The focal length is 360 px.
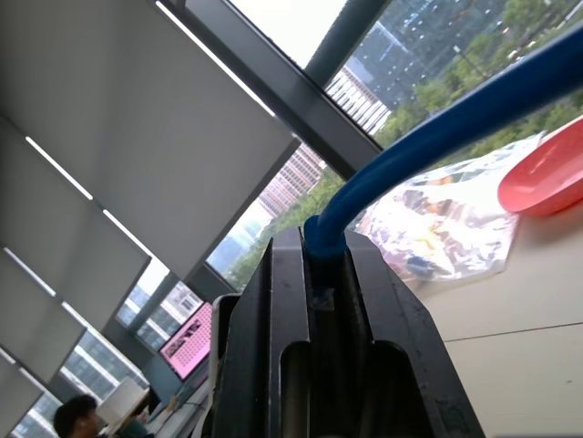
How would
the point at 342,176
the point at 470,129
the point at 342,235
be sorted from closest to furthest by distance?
1. the point at 470,129
2. the point at 342,235
3. the point at 342,176

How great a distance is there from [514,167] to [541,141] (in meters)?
0.047

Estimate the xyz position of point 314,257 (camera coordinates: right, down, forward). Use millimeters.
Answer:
(6, 8, 77)

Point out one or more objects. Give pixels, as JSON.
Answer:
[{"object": "blue ethernet cable", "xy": [437, 129]}]

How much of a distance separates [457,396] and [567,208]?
47.2 cm

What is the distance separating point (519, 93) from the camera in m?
0.045

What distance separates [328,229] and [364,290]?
0.014m

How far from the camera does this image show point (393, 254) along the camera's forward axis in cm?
59.5

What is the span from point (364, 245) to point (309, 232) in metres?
0.013

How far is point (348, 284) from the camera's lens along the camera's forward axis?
0.233 ft

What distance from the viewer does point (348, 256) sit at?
0.076m

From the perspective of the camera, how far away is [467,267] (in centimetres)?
48.3

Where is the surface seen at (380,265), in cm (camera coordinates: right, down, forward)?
(1.9, 0.9, 7.5)

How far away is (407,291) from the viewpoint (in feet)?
0.231

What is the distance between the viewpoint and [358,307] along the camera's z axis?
6.5 cm

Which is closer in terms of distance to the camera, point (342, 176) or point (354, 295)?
point (354, 295)

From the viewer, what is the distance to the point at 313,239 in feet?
0.252
